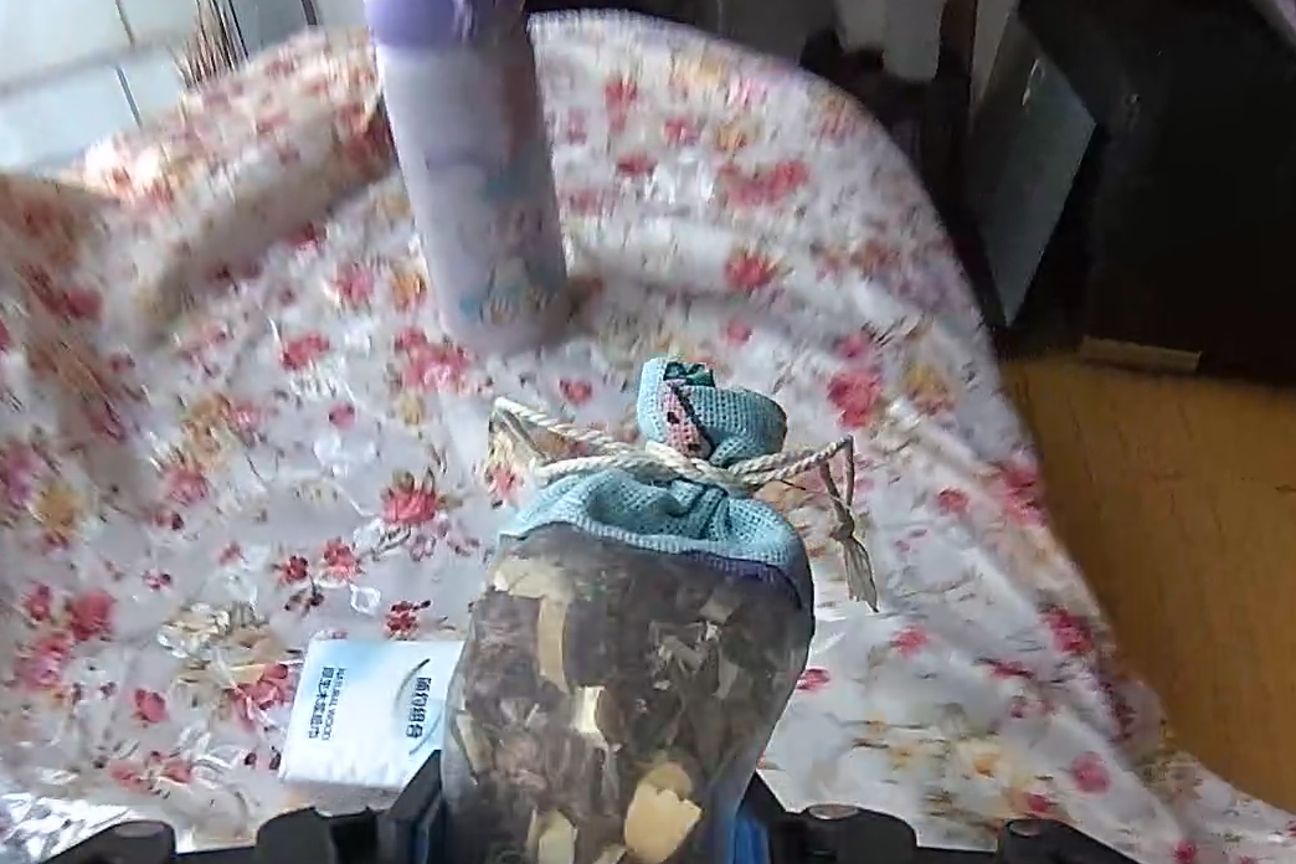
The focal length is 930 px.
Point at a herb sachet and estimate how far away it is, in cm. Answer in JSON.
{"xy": [628, 708], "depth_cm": 10.9}
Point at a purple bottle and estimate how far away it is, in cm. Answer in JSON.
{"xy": [476, 162], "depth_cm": 32.3}
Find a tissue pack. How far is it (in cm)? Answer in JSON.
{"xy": [370, 715], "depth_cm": 26.1}
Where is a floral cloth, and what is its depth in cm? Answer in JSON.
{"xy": [97, 497], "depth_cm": 35.7}
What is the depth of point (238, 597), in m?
0.329
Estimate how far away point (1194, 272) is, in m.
0.722
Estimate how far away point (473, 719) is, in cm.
11.6
